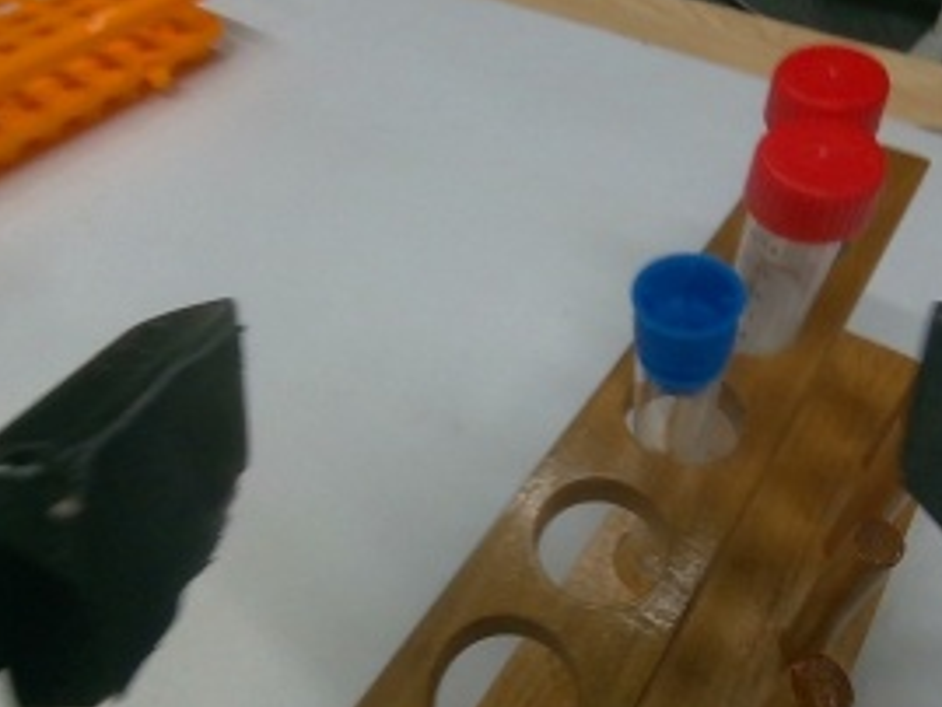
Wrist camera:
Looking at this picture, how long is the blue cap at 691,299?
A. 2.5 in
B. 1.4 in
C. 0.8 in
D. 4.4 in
C
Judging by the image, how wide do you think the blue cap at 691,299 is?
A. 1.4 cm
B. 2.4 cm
A
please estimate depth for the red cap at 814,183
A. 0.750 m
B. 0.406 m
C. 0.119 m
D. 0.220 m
C
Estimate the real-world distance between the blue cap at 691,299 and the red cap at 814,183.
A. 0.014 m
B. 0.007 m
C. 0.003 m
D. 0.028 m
D
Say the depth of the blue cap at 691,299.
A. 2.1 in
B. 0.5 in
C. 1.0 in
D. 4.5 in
D
